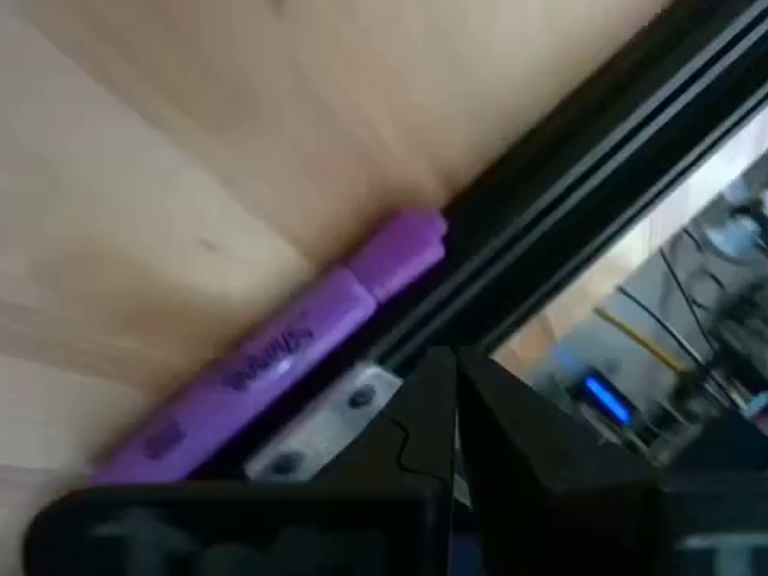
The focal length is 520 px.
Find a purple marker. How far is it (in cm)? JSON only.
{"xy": [231, 394], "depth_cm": 13.8}
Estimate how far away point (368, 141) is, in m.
0.12
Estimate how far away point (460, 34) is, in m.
0.12
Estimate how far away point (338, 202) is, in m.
0.13
